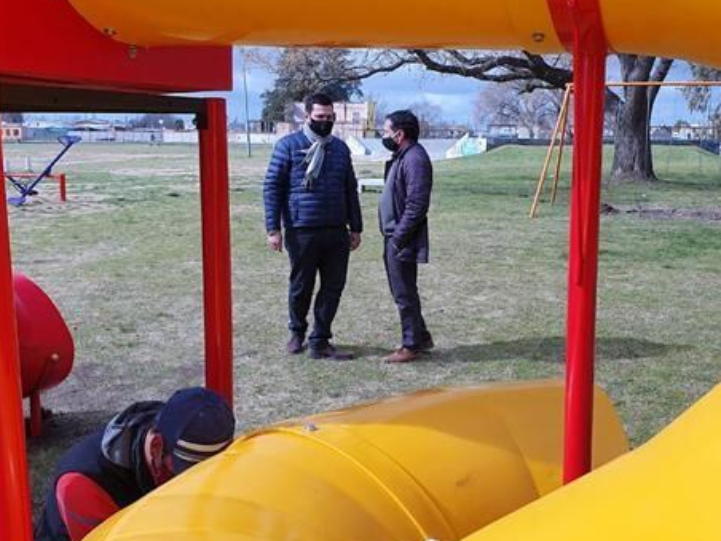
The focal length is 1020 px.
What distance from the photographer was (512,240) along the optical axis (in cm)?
1157

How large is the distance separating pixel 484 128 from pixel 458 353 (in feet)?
167

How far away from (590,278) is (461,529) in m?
0.84

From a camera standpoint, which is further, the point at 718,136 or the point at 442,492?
the point at 718,136

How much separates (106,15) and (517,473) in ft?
4.55

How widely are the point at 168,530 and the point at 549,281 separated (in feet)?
23.6

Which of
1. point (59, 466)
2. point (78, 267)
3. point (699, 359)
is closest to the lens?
point (59, 466)

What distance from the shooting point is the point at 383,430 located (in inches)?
93.4

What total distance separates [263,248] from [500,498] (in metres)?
8.47

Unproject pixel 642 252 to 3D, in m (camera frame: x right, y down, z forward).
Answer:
(2.92, -0.18, 10.46)

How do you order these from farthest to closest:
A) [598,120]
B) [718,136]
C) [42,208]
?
[718,136] → [42,208] → [598,120]

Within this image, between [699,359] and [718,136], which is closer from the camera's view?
[699,359]

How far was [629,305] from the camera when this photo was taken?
768 cm

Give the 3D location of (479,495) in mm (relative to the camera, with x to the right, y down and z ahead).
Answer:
(275, 520, 2357)

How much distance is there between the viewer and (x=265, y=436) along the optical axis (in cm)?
236

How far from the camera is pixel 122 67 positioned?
226cm

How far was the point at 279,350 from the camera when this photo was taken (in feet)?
21.3

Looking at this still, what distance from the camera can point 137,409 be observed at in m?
3.05

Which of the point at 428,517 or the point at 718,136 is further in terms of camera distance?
the point at 718,136

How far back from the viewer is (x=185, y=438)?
267 centimetres

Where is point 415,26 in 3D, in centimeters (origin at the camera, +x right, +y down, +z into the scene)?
(10, -43, 181)

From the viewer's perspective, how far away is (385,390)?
5.63 meters

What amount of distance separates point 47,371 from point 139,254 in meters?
5.65
